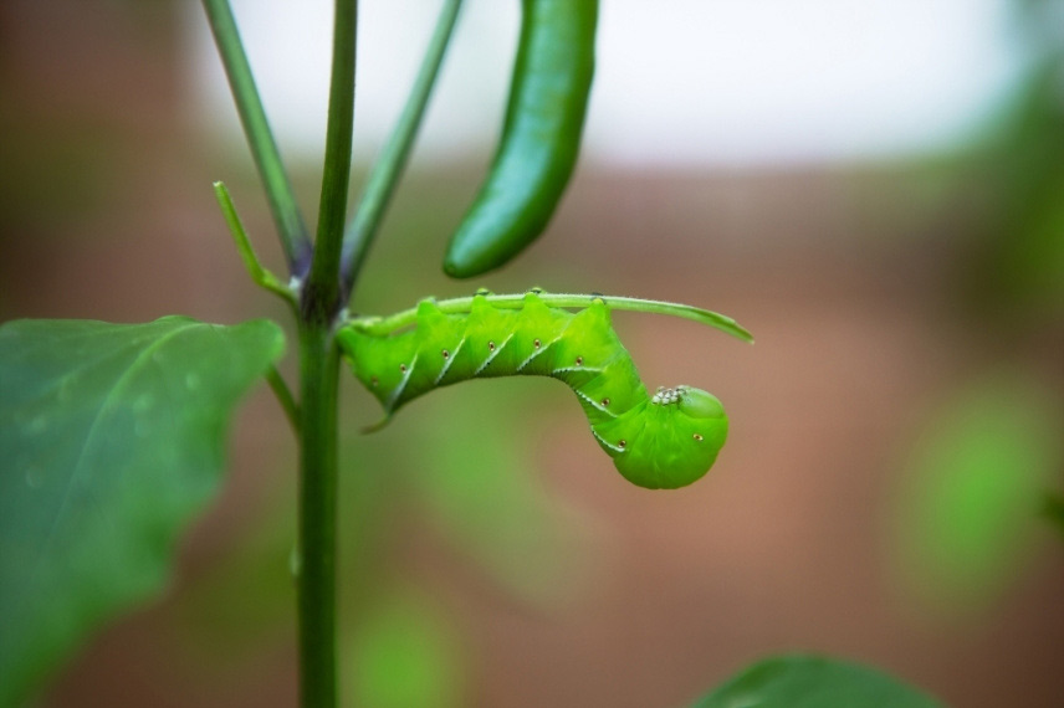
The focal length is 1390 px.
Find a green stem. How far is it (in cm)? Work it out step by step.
Position in the image: (559, 299)
Edge pixels: (351, 322), (750, 333)
Span in the image = sqrt((750 - 351)^2 + (333 - 322)^2) = 399 px
Actual span ≈ 5.7 cm
Distance = focal length * actual span / span in the image = 1390 * 5.7 / 399 = 19.9 cm
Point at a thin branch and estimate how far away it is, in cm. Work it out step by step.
Position in the image: (249, 249)
Edge pixels: (214, 183), (293, 308)
Span in the image = sqrt((293 - 214)^2 + (308 - 183)^2) = 148 px
Actual span ≈ 2.1 cm
Distance = focal length * actual span / span in the image = 1390 * 2.1 / 148 = 19.7 cm
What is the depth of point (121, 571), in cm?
14.7
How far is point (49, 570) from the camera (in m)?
0.148
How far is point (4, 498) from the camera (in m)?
0.155
